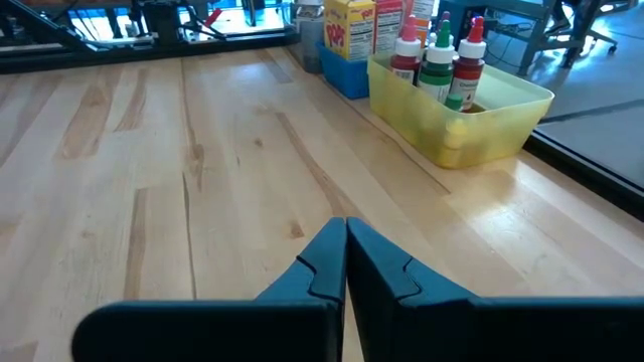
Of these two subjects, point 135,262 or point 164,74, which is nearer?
point 135,262

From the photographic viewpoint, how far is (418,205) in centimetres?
29.2

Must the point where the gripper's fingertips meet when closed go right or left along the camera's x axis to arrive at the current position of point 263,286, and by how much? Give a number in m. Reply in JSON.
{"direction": "left", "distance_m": 0.050}

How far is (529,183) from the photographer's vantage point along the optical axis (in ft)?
1.044

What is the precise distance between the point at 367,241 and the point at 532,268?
213mm

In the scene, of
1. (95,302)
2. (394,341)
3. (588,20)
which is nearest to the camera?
(394,341)

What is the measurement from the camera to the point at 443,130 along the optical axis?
1.028ft

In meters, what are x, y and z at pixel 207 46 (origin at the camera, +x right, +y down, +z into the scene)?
(-0.219, -0.263, 0.637)

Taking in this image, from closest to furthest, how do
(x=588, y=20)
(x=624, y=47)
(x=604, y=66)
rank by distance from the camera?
(x=588, y=20)
(x=604, y=66)
(x=624, y=47)

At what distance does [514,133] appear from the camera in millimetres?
328

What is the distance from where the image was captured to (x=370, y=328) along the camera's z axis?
0.259 ft

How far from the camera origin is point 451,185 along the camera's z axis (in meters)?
0.315

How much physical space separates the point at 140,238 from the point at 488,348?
276 millimetres

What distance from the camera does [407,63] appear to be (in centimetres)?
37.4

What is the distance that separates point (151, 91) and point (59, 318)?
37.6 cm

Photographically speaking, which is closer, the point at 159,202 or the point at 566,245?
the point at 566,245

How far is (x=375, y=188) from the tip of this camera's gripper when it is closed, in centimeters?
20.6

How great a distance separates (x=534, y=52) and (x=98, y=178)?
125.67 inches

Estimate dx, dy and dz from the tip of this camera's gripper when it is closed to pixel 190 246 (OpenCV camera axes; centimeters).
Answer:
(-11.1, 3.2, 14.4)

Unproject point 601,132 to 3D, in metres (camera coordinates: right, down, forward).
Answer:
(1.754, -0.306, 2.024)

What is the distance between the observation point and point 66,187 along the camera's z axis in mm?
309

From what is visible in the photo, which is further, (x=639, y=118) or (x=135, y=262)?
(x=639, y=118)

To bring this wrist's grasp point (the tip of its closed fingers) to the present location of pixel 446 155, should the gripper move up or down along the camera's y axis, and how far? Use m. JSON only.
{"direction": "up", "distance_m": 0.044}

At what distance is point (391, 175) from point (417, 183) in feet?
0.084

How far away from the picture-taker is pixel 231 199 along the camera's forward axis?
29.8 centimetres

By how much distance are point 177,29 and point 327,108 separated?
0.374 m

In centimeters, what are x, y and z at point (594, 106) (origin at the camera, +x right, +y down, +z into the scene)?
(194.7, -53.4, 230.4)
